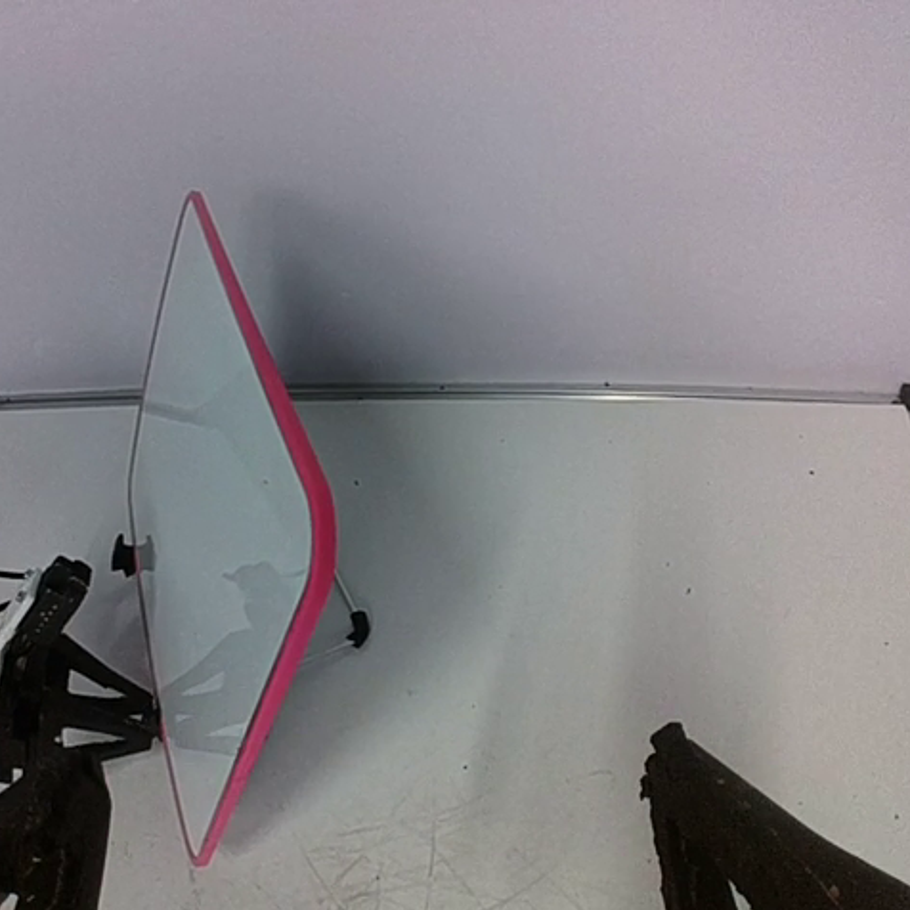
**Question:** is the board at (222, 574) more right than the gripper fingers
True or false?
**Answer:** false

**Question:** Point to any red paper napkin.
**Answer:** not found

